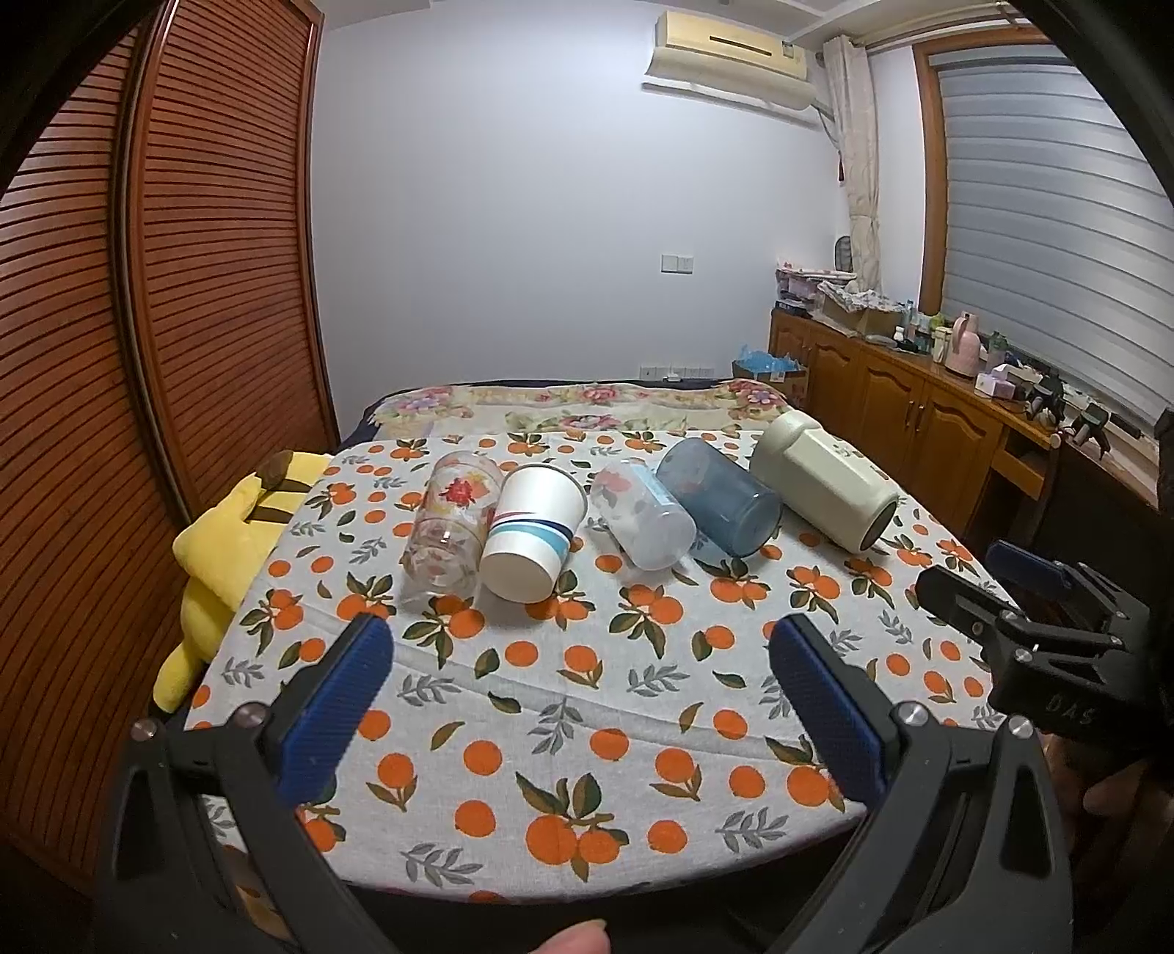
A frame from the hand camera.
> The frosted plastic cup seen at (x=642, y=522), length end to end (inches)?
3.8 in
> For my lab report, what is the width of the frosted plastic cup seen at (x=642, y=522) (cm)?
5.6 cm
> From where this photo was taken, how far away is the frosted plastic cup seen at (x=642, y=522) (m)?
0.324 m
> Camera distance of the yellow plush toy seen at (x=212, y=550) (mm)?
419 mm
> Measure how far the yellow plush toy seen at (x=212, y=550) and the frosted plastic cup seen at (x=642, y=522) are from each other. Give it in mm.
519 mm
